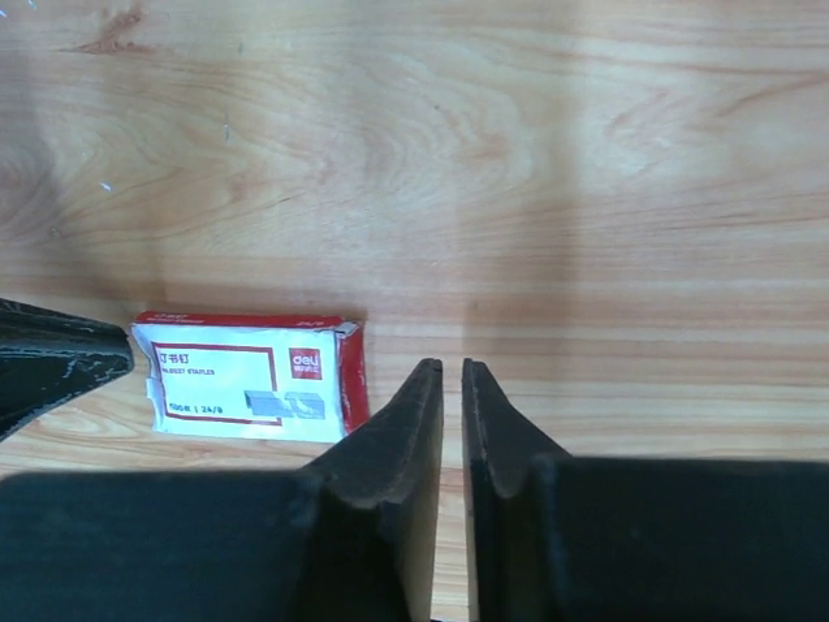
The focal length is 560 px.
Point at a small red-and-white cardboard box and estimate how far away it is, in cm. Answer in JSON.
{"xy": [253, 376], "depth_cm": 17.2}
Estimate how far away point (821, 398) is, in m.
0.159
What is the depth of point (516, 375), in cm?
17.1
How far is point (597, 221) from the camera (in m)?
0.153
